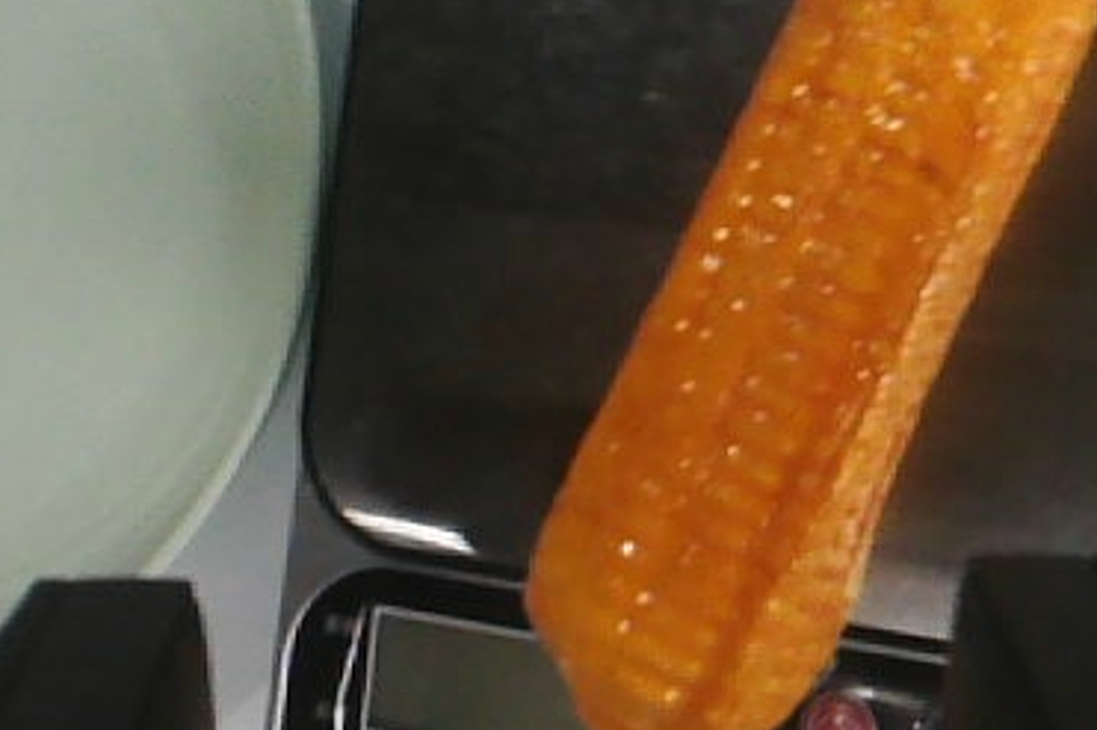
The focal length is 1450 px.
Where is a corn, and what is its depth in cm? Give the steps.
Location: (702, 551)
Edges: (705, 190), (966, 307)
Span in pixels = √((966 - 705)² + (307 - 190)²) = 286 px
Physical span ≈ 3.5 cm
Distance from the camera = focal length · physical span / span in pixels = 1450 · 3.5 / 286 = 17.7 cm
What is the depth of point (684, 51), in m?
0.221
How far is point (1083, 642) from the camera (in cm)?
10.4
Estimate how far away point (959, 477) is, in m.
0.208
